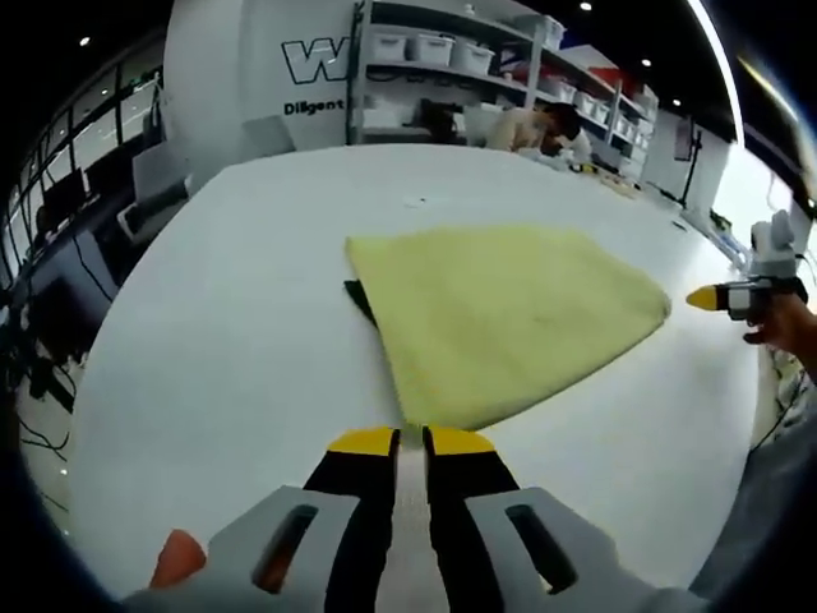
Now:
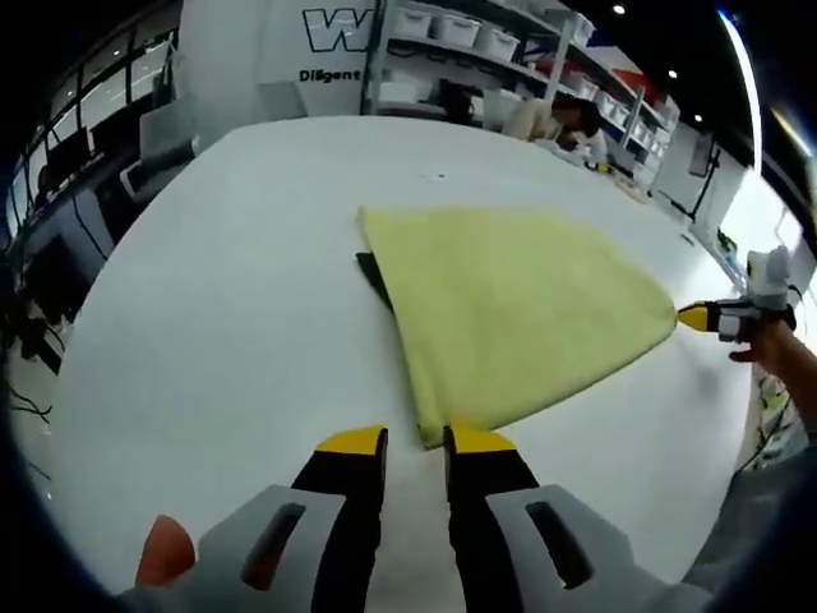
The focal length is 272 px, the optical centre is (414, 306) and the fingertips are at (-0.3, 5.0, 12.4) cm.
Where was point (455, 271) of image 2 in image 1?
[436, 290]
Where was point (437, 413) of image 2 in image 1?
[423, 418]
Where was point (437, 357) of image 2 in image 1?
[420, 368]
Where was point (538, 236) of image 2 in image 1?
[518, 247]
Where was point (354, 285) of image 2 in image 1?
[343, 310]
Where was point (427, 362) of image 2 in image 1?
[412, 373]
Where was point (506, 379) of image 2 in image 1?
[491, 382]
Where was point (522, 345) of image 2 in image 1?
[505, 350]
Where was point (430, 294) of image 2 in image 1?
[413, 313]
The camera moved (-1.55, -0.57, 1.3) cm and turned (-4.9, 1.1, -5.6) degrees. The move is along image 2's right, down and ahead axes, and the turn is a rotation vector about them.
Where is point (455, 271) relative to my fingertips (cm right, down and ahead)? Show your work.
In image 1: (436, 290)
Lens distortion: small
Corrected for the turn = (436, 290) rotated by (4.9, -1.1, 5.6) degrees = (434, 269)
Parallax in x = 434 − 455 = -21 px
Pixels from centre = 434 − 414 = 20 px
Depth = (focal length × move right − pixels from centre × move ahead) ÷ parallax = (272 × (-1.55) − 20 × 1.3) ÷ (-21) = (-421.6 − 26) ÷ (-21) = -447.6 ÷ (-21) = 21.3 cm
Right of the camera = (x − centre x) × depth ÷ focal length = (455 − 414) × 21.3 ÷ 272 = 3.2 cm
Down from the camera = (y − centre y) × depth ÷ focal length = (271 − 306) × 21.3 ÷ 272 = -2.7 cm
From the fingertips = (right, down, depth) − fingertips = (3.2, -2.7, 21.3) − (-0.3, 5.0, 12.4) = (3.5, -7.7, 8.9) cm
Between the fingers? no
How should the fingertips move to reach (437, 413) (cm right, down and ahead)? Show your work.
In image 1: (423, 418)
Lens distortion: small
Corrected for the turn = (423, 418) rotated by (4.9, -1.1, 5.6) degrees = (408, 392)
Parallax in x = 408 − 437 = -29 px
Pixels from centre = 408 − 414 = -6 px
Depth = (focal length × move right − pixels from centre × move ahead) ÷ parallax = (272 × (-1.55) − (-6) × 1.3) ÷ (-29) = (-421.6 − (-7.8)) ÷ (-29) = -413.8 ÷ (-29) = 14.3 cm
Right of the camera ≈ 1.2 cm
Down from the camera ≈ 6.0 cm
From the fingertips = (right, down, depth) − fingertips = (1.2, 6.0, 14.3) − (-0.3, 5.0, 12.4) = (1.5, 1.0, 1.9) cm
Between the fingers? no
